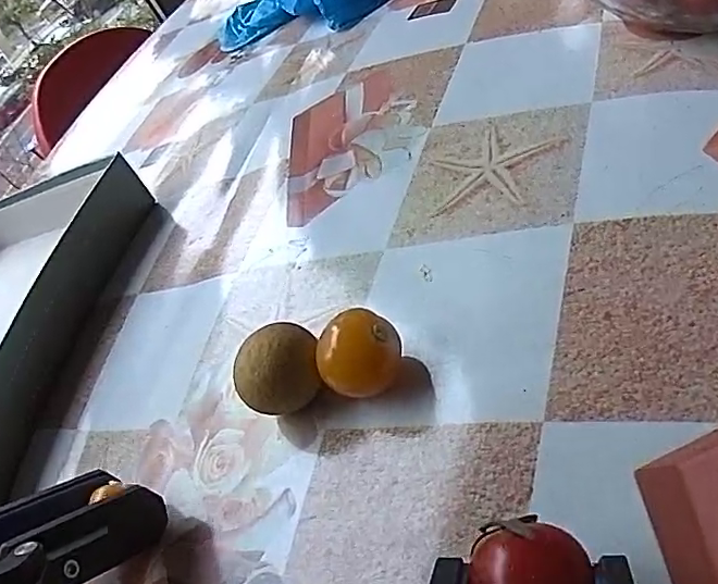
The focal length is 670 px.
Input: What's the distance from my viewpoint to the spot at pixel <354, 467>? No need to be exact.
Output: Roughly 7 in
Input: What's the distance from my viewpoint to the spot at pixel <437, 479>? No need to be exact.
Output: Roughly 6 in
Input: What's the distance from my viewpoint to the spot at pixel <29, 578>? No need to be exact.
Output: Roughly 5 in
Input: What's the distance from my viewpoint to the spot at pixel <39, 211>? No need to be exact.
Output: Roughly 15 in
Input: What's the distance from my viewpoint to the spot at pixel <320, 312>? No need to be exact.
Output: Roughly 8 in
Input: What's the distance from my viewpoint to the spot at pixel <441, 115>? No need to be exact.
Output: Roughly 10 in
